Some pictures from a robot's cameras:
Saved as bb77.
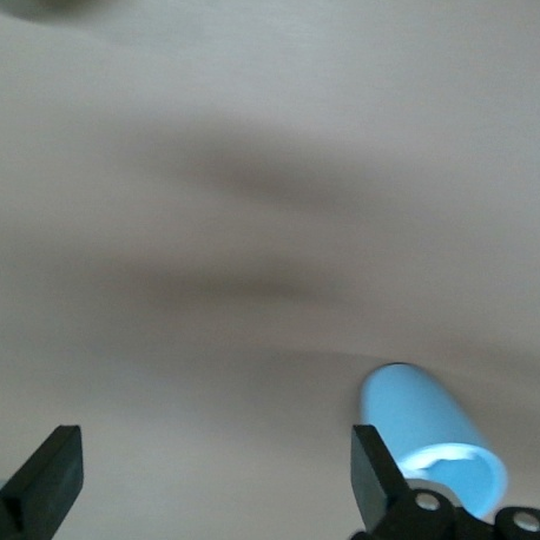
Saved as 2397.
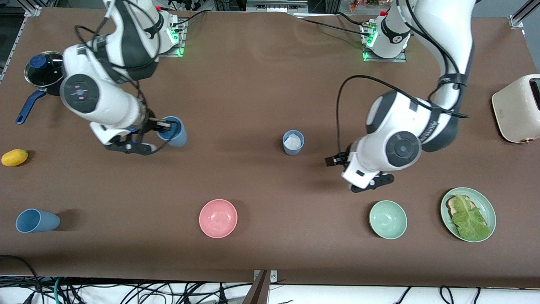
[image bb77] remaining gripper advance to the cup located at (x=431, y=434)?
4.5 inches
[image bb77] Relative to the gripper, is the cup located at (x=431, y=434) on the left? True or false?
False
